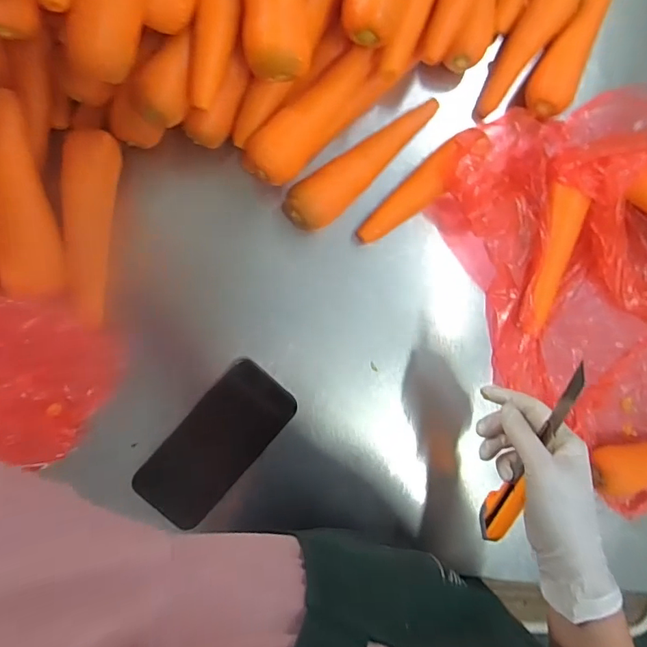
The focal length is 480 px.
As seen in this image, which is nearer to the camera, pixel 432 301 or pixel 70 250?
pixel 70 250

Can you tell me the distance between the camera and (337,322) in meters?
0.500

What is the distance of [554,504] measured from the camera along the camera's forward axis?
352mm

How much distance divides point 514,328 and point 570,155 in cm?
18.3

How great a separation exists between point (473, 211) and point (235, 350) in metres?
0.278

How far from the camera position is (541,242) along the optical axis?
1.605ft

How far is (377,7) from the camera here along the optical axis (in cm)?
37.4

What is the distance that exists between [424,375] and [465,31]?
0.342 meters

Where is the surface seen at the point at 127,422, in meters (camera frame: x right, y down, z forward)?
(-0.191, 0.097, 0.473)

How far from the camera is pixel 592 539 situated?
1.126 feet

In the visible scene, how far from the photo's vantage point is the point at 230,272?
1.612 feet

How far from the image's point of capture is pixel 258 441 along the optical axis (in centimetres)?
48.2

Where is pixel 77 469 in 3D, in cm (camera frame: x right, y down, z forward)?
(-22.7, 13.4, 44.9)

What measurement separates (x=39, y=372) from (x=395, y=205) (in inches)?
14.67

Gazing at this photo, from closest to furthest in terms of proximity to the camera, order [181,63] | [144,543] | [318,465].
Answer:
[144,543] → [181,63] → [318,465]

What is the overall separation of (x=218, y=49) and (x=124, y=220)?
180mm

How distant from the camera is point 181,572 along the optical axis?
0.686ft

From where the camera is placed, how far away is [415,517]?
0.496 metres

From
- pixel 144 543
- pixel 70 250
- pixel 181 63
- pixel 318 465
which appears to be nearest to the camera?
pixel 144 543

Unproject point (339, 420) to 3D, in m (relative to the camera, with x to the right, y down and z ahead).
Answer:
(0.017, 0.101, 0.501)

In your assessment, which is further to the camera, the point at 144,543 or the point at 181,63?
the point at 181,63

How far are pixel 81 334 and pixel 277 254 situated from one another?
7.97 inches
